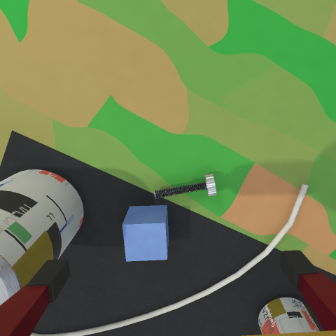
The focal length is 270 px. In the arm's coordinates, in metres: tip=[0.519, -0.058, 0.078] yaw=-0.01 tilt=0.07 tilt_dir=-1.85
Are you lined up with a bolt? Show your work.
Bolt: at (189, 187)
Spot straight below the gripper: (178, 181)
Error right in the picture ~ 0.010 m
Error up in the picture ~ -0.002 m
Picture right, in the arm's axes = (cos(yaw), sin(yaw)) = (cos(-0.01), sin(-0.01)) = (1.000, -0.010)
Picture up, in the arm's axes = (-sin(yaw), cos(yaw)) = (0.010, 1.000)
Move = error right * picture right + error up * picture up = 0.010 * (1.000, -0.010) + (-0.002) * (0.010, 1.000) = (0.010, -0.002) m
New position = tip + move = (0.519, -0.058) + (0.010, -0.002) = (0.529, -0.060) m
Length of the move = sqrt(0.010**2 + (-0.002)**2) = 0.010 m
Lined up (within 0.02 m)? 0.010 < 0.02, so yes
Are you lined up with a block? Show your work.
Block: at (146, 233)
Spot straight below the gripper: (178, 181)
Error right in the picture ~ -0.027 m
Error up in the picture ~ -0.032 m
Picture right, in the arm's axes = (cos(yaw), sin(yaw)) = (cos(-0.01), sin(-0.01)) = (1.000, -0.010)
Picture up, in the arm's axes = (-sin(yaw), cos(yaw)) = (0.010, 1.000)
Move = error right * picture right + error up * picture up = -0.027 * (1.000, -0.010) + (-0.032) * (0.010, 1.000) = (-0.027, -0.032) m
New position = tip + move = (0.519, -0.058) + (-0.027, -0.032) = (0.492, -0.090) m
Length of the move = sqrt((-0.027)**2 + (-0.032)**2) = 0.042 m
Lined up (within 0.02 m)? 0.042 >= 0.02, so no
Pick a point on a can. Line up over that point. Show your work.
Can: at (16, 235)
Spot straight below the gripper: (178, 181)
Error right in the picture ~ -0.093 m
Error up in the picture ~ 0.000 m
Picture right, in the arm's axes = (cos(yaw), sin(yaw)) = (cos(-0.01), sin(-0.01)) = (1.000, -0.010)
Picture up, in the arm's axes = (-sin(yaw), cos(yaw)) = (0.010, 1.000)
Move = error right * picture right + error up * picture up = -0.093 * (1.000, -0.010) + 0.000 * (0.010, 1.000) = (-0.093, 0.001) m
New position = tip + move = (0.519, -0.058) + (-0.093, 0.001) = (0.426, -0.057) m
Length of the move = sqrt((-0.093)**2 + 0.001**2) = 0.093 m
Lined up already (within 0.02 m)? 0.093 >= 0.02, so no
